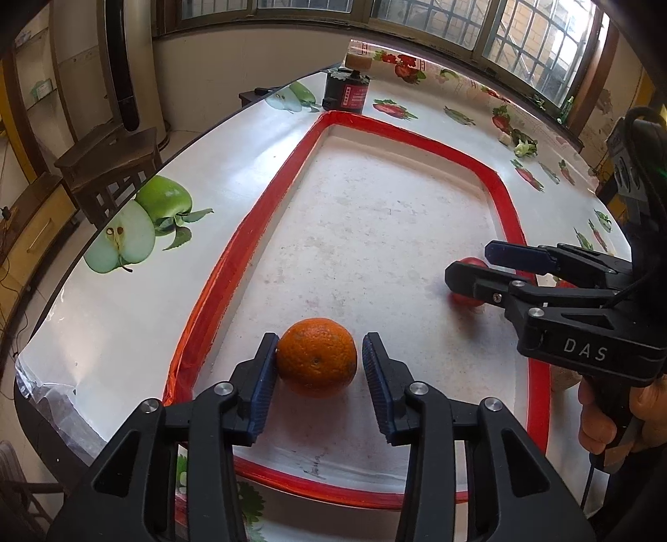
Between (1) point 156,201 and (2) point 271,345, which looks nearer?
(2) point 271,345

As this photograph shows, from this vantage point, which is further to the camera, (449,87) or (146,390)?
(449,87)

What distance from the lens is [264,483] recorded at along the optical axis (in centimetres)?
7.0

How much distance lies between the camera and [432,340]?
0.142 meters

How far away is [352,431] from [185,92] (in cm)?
204.2

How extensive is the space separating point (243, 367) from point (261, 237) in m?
0.094

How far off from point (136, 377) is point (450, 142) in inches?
17.20

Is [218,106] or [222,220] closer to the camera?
[222,220]

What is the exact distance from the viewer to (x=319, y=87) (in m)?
0.321

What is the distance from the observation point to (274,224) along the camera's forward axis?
174mm

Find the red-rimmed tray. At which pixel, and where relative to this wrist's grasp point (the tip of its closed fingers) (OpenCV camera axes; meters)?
[249,233], offset (-0.039, -0.057, 0.009)

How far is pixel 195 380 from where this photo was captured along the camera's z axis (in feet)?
0.340

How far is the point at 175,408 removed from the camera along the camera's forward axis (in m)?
0.068

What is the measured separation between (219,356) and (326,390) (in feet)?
0.198

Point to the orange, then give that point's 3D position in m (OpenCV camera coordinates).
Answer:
[317,356], at (-0.001, 0.033, 0.098)

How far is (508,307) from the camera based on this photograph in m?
0.098

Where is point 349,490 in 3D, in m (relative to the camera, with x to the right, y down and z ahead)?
(0.013, 0.098, 0.085)

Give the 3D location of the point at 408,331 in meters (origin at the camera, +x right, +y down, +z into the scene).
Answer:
(0.052, 0.034, 0.144)

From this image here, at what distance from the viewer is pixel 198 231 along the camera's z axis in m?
0.163
